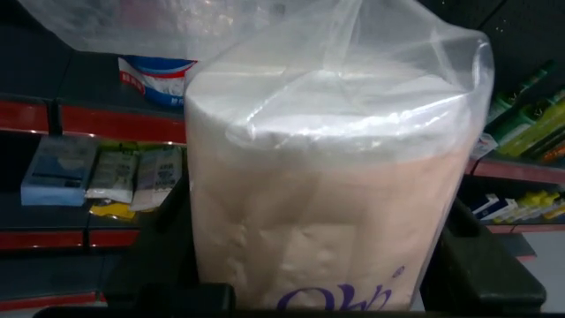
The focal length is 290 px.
Who is nearer to the camera, pixel (x=495, y=165) or pixel (x=36, y=286)? Format: JSON
=> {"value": "pixel (x=495, y=165)"}
Depth reading at pixel (x=538, y=153) (metres)? Roughly is fine. Format: JSON
=> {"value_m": 0.84}
distance camera pixel (x=487, y=161)
Give it in metres. Roughly is fine. Format: JSON
=> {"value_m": 0.73}
How much distance separates the camera from pixel (x=136, y=113) (metres)? Roughly is fine. Format: JSON
=> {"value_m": 0.41}
